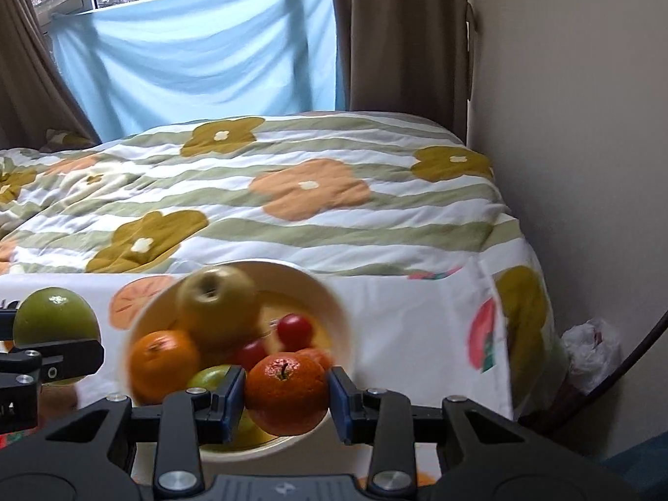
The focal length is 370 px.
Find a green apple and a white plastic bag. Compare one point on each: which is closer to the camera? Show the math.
Green apple: pixel (217, 302), depth ≈ 28.2 cm
White plastic bag: pixel (592, 346), depth ≈ 52.1 cm
Depths: 28.2 < 52.1
Closer: green apple
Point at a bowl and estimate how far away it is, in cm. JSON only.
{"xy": [288, 289], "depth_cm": 34.6}
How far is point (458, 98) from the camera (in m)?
1.116
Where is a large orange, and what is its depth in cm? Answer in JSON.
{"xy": [162, 362], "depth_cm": 25.4}
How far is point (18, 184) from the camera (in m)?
1.063
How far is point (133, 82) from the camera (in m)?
1.365
